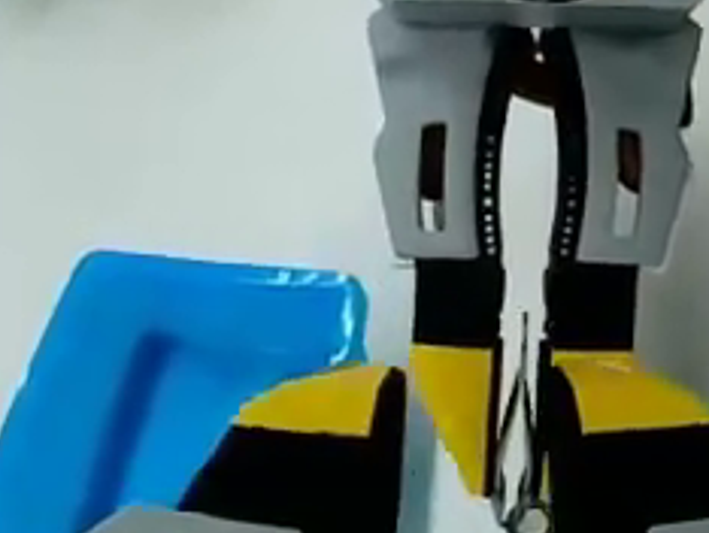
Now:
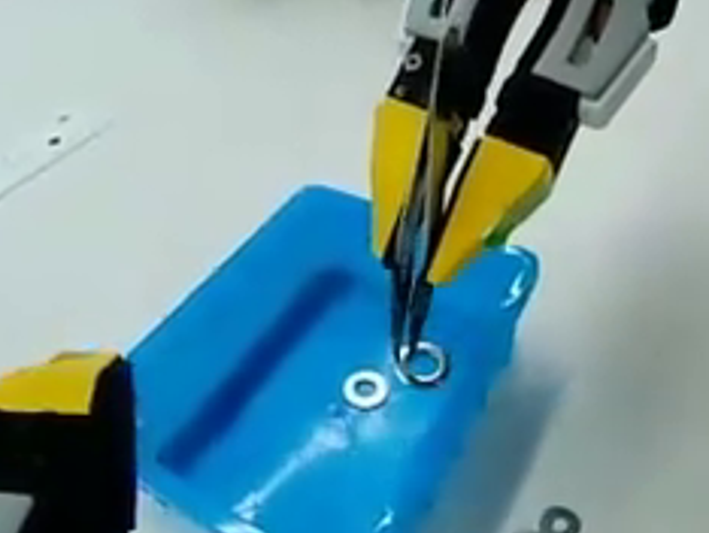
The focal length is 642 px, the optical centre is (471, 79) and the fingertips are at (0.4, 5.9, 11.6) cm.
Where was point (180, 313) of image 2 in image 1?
out of view
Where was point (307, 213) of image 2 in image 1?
[96, 288]
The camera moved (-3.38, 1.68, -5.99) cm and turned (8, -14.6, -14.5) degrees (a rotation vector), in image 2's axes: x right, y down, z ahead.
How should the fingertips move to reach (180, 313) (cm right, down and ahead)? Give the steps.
In image 1: out of view, so can't triangulate
Estimated depth ≈ 22.4 cm
Right of the camera ≈ -11.6 cm
Down from the camera ≈ 9.3 cm
From the fingertips = (right, down, depth) - fingertips = (-11.6, 9.3, 22.4) - (0.4, 5.9, 11.6) = (-12.0, 3.4, 10.8) cm
If I closed now, would that point be between the fingertips? no
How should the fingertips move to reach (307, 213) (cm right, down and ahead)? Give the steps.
In image 1: (96, 288)
Lens distortion: too large to triangulate
Estimated depth ≈ 29.9 cm
Right of the camera ≈ -7.9 cm
Down from the camera ≈ 6.5 cm
From the fingertips = (right, down, depth) - fingertips = (-7.9, 6.5, 29.9) - (0.4, 5.9, 11.6) = (-8.3, 0.6, 18.3) cm
If I closed now, would that point be between the fingertips? no
